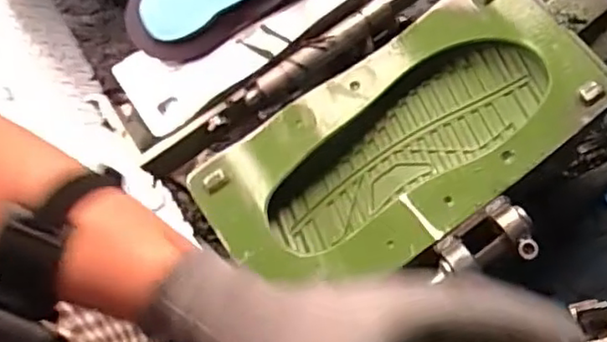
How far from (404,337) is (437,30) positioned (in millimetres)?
320

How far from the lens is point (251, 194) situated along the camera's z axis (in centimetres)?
54.4

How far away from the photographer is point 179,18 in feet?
1.888

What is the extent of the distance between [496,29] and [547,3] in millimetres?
55

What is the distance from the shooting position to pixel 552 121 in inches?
19.77

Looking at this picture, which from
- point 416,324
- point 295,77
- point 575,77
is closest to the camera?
point 416,324

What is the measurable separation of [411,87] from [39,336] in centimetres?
34.8

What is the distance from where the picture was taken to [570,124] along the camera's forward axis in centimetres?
49.6

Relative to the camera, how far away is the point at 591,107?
0.491 m

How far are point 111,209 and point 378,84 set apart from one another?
268 millimetres

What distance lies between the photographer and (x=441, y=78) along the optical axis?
0.567 meters

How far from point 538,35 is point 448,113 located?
10.3cm

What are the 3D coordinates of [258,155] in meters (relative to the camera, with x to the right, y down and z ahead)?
(-0.036, -0.014, 0.551)

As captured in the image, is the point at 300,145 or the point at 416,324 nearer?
the point at 416,324

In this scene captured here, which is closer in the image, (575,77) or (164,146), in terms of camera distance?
(575,77)

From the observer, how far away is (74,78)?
1623mm

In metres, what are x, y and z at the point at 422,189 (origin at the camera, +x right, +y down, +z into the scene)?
(0.098, 0.015, 0.519)

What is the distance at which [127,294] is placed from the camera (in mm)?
349

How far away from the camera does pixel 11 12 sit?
1684 millimetres

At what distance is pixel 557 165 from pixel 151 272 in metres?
0.452

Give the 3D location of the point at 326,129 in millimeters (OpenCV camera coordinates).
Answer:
(22, -36, 556)

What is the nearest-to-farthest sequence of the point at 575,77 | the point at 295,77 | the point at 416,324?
the point at 416,324 → the point at 575,77 → the point at 295,77

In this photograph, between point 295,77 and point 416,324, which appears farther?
point 295,77
